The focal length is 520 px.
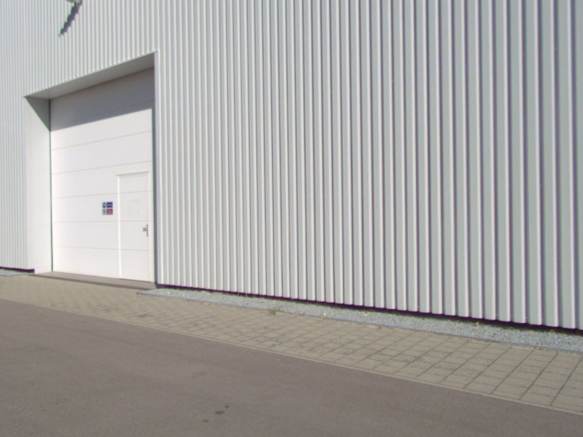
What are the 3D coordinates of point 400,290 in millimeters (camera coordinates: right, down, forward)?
(1353, 879, 6826)

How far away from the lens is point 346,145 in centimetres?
716

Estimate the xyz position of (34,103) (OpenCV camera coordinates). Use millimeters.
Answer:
(-6497, -2832, 12475)

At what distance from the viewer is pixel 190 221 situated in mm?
8934

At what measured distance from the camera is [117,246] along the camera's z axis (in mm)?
11189

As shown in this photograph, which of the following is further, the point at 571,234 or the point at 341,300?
the point at 341,300

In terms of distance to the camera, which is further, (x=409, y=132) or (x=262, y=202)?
(x=262, y=202)

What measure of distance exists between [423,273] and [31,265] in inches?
390

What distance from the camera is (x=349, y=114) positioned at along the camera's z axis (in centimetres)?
717

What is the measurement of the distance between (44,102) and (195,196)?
260 inches

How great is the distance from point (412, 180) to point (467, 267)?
47.0 inches

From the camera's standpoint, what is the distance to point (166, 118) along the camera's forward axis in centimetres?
926

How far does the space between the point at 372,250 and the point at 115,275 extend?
663 cm

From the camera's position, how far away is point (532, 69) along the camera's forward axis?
5842mm

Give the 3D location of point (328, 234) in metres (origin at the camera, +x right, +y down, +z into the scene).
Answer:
(0.49, 0.21, 7.35)

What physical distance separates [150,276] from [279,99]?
190 inches

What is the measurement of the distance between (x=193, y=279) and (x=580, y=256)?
18.5ft

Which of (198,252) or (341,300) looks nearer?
(341,300)

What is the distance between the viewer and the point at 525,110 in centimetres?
596

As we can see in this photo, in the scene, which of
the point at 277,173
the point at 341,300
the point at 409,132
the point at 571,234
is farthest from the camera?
the point at 277,173

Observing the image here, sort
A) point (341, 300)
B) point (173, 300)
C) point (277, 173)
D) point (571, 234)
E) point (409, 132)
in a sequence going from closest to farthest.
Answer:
point (571, 234) → point (409, 132) → point (341, 300) → point (277, 173) → point (173, 300)

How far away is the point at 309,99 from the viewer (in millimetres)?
7513

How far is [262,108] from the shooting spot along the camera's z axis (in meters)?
8.00
